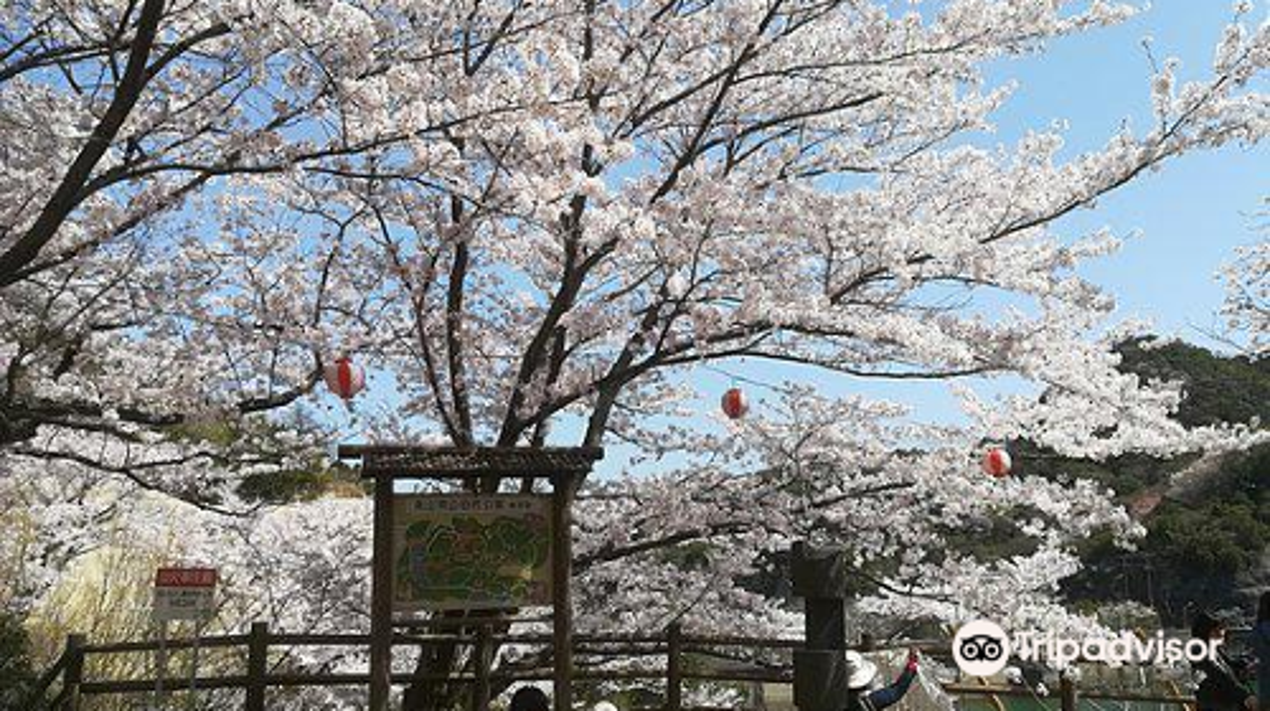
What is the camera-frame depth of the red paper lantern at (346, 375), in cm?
688.7
